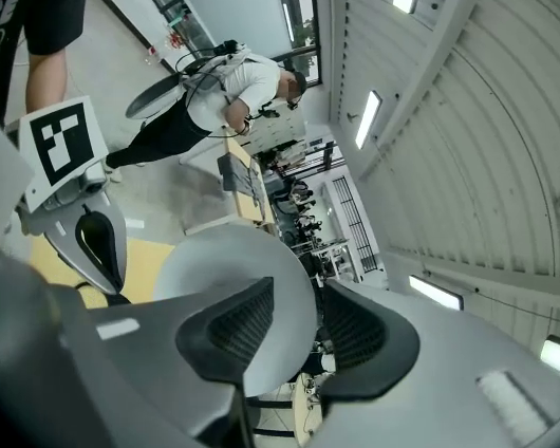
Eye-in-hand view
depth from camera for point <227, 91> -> 61.9 centimeters, roughly.
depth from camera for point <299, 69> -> Estimated at 185.4 centimeters.
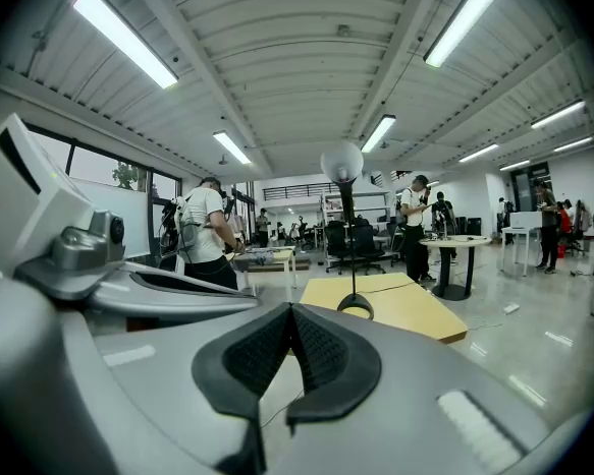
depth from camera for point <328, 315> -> 9.2 centimeters, roughly.
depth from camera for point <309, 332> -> Estimated at 8.9 centimeters.
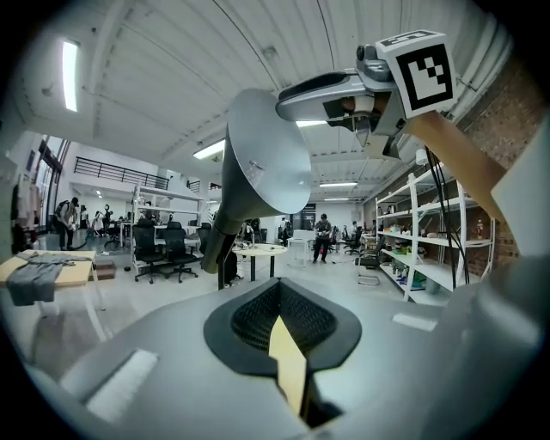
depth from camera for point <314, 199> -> 422.1 centimeters, roughly.
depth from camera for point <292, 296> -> Estimated at 8.2 centimeters.
